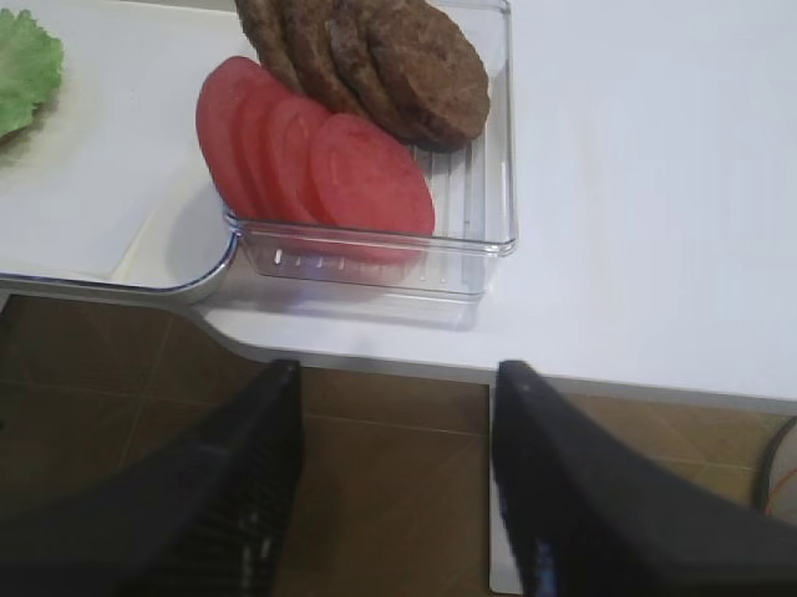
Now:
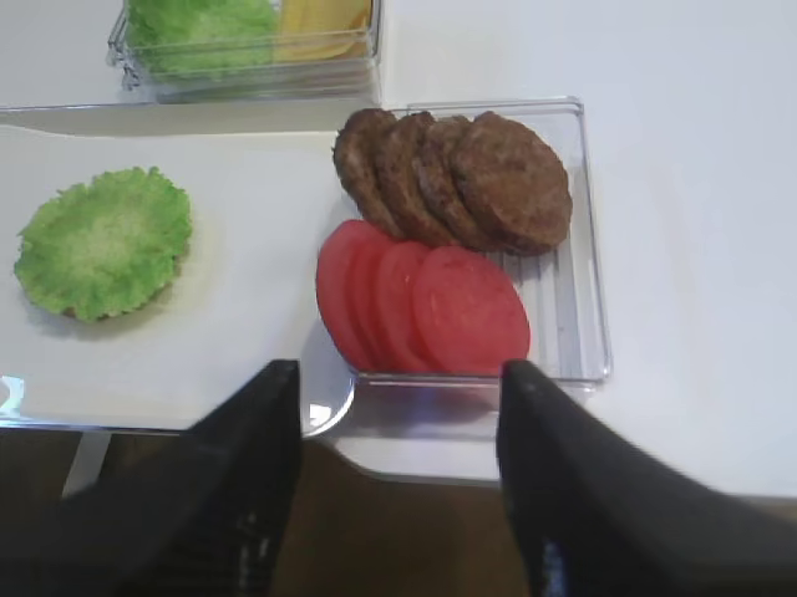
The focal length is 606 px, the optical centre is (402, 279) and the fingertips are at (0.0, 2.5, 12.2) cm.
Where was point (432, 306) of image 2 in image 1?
[332, 166]
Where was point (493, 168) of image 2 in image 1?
[413, 44]
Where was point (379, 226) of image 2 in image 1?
[280, 80]
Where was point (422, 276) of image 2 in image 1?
[323, 135]
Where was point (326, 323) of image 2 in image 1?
[207, 159]
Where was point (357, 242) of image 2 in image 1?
[251, 83]
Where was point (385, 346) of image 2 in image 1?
[273, 192]
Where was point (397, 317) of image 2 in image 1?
[291, 167]
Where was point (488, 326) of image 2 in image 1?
[392, 201]
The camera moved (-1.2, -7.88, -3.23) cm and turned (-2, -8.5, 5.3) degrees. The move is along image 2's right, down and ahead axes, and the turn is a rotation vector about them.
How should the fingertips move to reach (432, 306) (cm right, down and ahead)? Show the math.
Match in image 1: (332, 166)
Lens distortion: small
Without the rotation = (332, 166) rotated by (2, 8.5, -5.3) degrees = (411, 148)
Parallax in y = 148 − 306 = -158 px
Pixels from centre = 148 − 279 = -131 px
Depth = (focal length × move down − pixels from centre × move ahead) ÷ parallax = (606 × (-7.88) − (-131) × (-3.23)) ÷ (-158) = (-4775.28 − 423.13) ÷ (-158) = -5198.41 ÷ (-158) = 32.9 cm
Right of the camera = (x − centre x) × depth ÷ focal length = (432 − 402) × 32.9 ÷ 606 = 1.6 cm
Down from the camera = (y − centre y) × depth ÷ focal length = (306 − 279) × 32.9 ÷ 606 = 1.5 cm
Offset = (right, down, depth) − fingertips = (1.6, 1.5, 32.9) − (0.0, 2.5, 12.2) = (1.6, -1.0, 20.7) cm
Between the fingers? no
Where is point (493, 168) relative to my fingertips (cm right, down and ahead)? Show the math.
Match in image 1: (413, 44)
Lens distortion: small
Without the rotation = (413, 44) rotated by (2, 8.5, -5.3) degrees = (481, 12)
Parallax in y = 12 − 168 = -156 px
Pixels from centre = 12 − 279 = -267 px
Depth = (focal length × move down − pixels from centre × move ahead) ÷ parallax = (606 × (-7.88) − (-267) × (-3.23)) ÷ (-156) = (-4775.28 − 862.41) ÷ (-156) = -5637.69 ÷ (-156) = 36.1 cm
Right of the camera = (x − centre x) × depth ÷ focal length = (493 − 402) × 36.1 ÷ 606 = 5.4 cm
Down from the camera = (y − centre y) × depth ÷ focal length = (168 − 279) × 36.1 ÷ 606 = -6.6 cm
Offset = (right, down, depth) − fingertips = (5.4, -6.6, 36.1) − (0.0, 2.5, 12.2) = (5.4, -9.1, 23.9) cm
Between the fingers? no
